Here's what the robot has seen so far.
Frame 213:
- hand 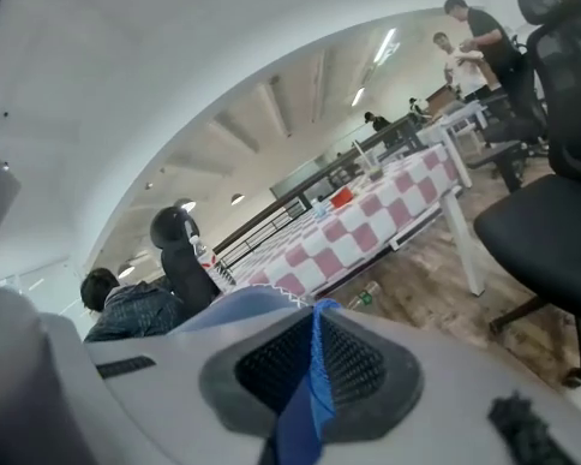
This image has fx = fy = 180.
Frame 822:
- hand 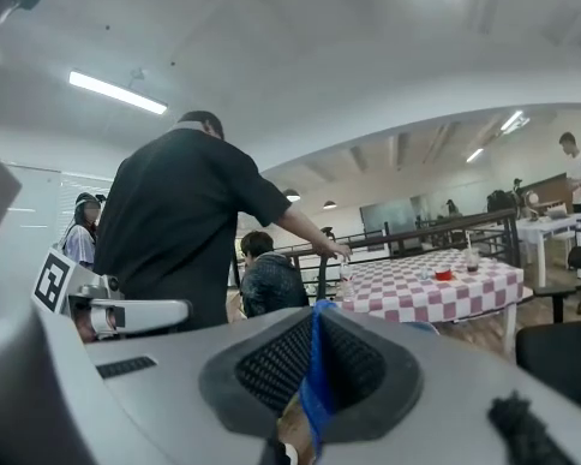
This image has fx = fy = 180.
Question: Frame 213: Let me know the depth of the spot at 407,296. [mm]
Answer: About 955 mm from the camera.

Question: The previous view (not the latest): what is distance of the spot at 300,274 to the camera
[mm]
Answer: Estimated at 545 mm.

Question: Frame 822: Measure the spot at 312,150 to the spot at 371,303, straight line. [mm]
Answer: approx 1859 mm

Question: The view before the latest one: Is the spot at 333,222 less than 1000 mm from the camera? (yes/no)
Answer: yes

